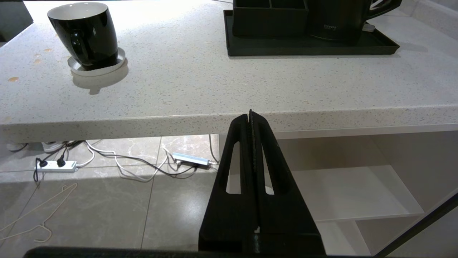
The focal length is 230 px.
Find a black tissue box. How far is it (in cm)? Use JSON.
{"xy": [266, 18], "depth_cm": 48.7}
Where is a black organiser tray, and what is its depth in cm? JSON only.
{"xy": [374, 44], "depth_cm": 48.8}
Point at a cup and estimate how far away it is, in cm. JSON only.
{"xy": [81, 22], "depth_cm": 33.8}
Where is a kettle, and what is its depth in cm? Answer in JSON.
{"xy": [337, 18], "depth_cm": 47.3}
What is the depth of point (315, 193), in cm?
62.3
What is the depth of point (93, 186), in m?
1.174
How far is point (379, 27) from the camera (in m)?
0.571
